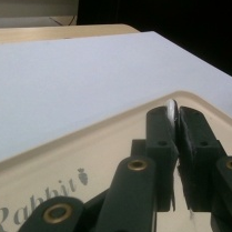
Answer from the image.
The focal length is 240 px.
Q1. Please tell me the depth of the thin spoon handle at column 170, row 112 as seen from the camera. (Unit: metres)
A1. roughly 0.108 m

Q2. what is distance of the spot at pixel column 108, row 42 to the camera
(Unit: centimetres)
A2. roughly 51.8 cm

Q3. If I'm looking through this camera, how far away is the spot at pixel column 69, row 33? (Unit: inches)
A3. roughly 21.7 in

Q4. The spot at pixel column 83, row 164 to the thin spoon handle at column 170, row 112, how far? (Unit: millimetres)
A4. roughly 161 mm

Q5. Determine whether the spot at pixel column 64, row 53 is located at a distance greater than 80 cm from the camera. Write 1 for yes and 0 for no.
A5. 0

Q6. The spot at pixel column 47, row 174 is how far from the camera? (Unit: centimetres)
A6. roughly 23.3 cm

